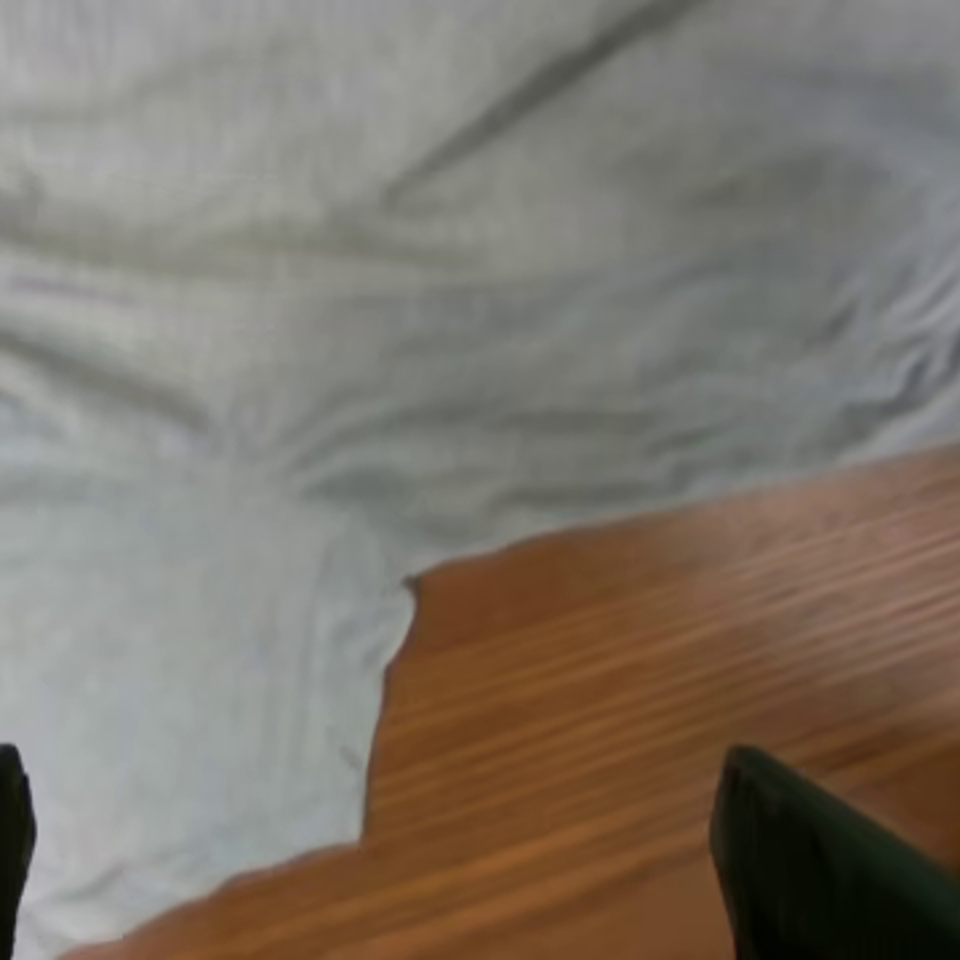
Looking at the wrist camera feed, what's the up/down separation between the cloth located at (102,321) and the gripper's pointing line, in centimetres?
up: 1.1 cm
Need to know: does aligning with the cloth require a leftward move of the jaws? Yes or no?
yes
